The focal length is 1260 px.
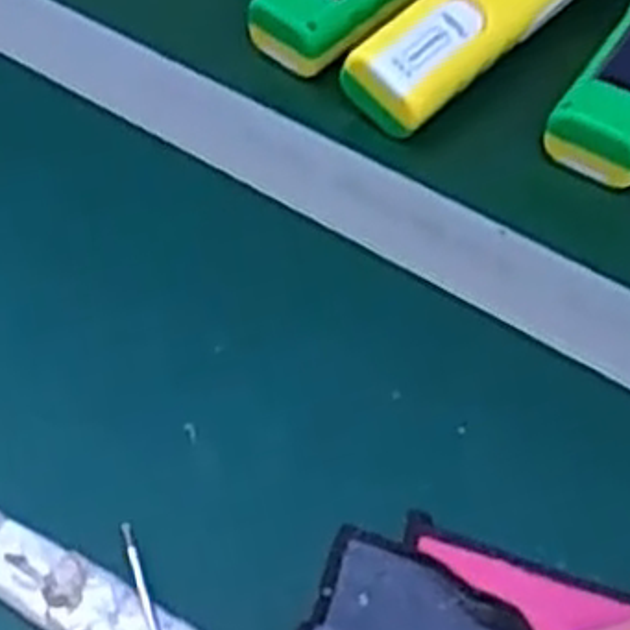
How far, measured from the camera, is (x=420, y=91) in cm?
53.1

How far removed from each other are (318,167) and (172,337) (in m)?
0.108

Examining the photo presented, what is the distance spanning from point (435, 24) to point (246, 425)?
0.652 ft

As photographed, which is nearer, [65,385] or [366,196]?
[65,385]

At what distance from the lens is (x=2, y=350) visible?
46.1cm

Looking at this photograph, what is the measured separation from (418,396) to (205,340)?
0.080 metres

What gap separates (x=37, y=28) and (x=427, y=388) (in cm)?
27.0

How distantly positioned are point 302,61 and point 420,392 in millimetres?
180

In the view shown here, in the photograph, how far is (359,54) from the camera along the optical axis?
532 mm

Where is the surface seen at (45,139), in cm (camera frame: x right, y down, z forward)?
(-11.4, -7.4, 52.6)

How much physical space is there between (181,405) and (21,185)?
0.125m

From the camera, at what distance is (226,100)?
0.551 m

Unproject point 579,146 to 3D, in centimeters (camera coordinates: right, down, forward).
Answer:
(10.9, -7.0, 52.6)

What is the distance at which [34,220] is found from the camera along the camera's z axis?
497 millimetres

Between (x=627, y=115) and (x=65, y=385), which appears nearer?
(x=65, y=385)

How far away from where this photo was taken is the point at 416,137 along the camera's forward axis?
56.2 cm

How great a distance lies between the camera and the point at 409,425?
448 mm

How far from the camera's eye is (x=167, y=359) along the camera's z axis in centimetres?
46.1

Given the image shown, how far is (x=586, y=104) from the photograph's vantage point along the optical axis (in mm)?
517

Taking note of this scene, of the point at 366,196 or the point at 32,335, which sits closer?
the point at 32,335

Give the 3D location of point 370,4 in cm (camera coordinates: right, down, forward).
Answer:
(2.5, -14.1, 57.0)
